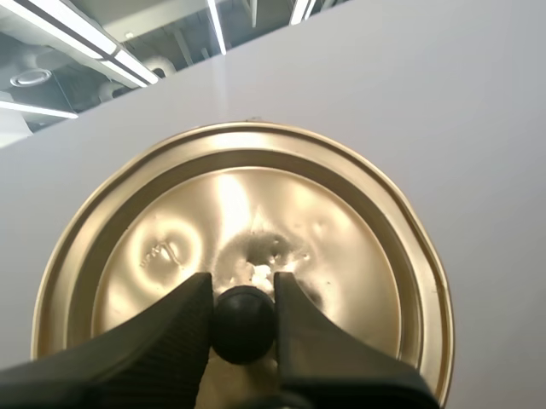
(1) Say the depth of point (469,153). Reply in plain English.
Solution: Point (469,153) sits 26.7 centimeters from the camera.
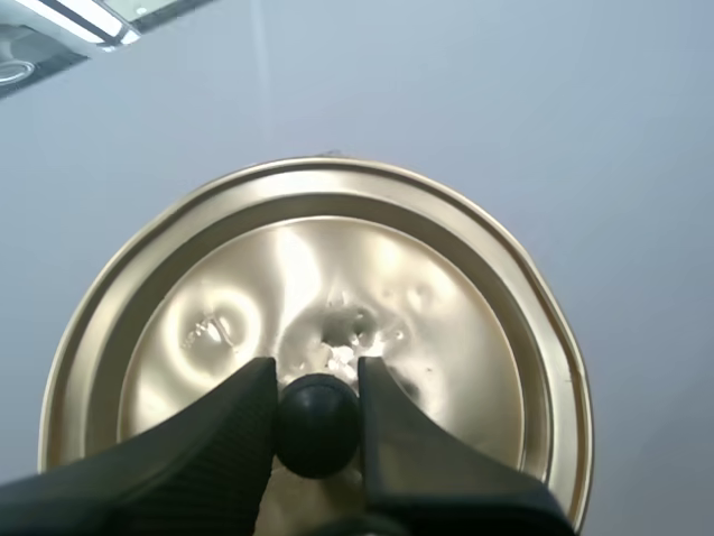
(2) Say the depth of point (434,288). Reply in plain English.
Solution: Point (434,288) sits 14.5 centimeters from the camera.
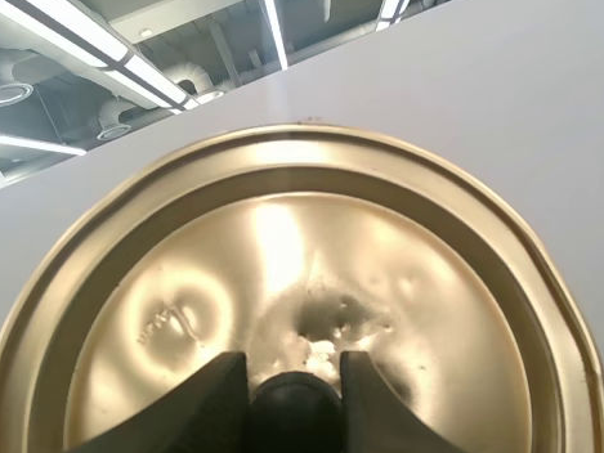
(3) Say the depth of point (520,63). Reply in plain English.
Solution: Point (520,63) sits 30.2 centimeters from the camera.
